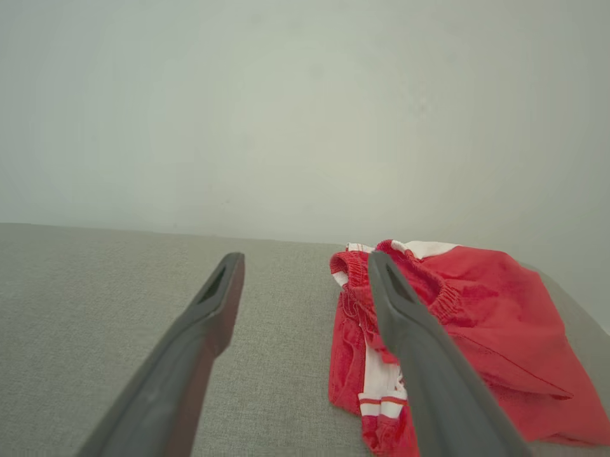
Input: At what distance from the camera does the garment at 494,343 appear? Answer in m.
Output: 0.218 meters.
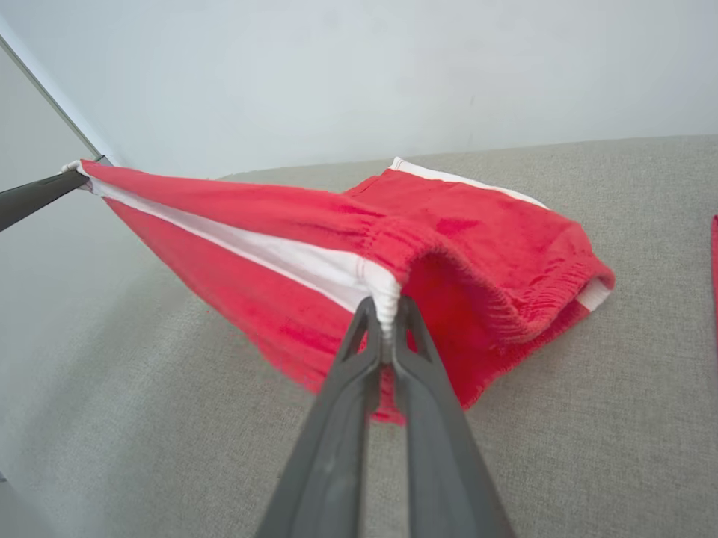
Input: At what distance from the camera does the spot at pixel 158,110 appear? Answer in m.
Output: 0.870 meters.
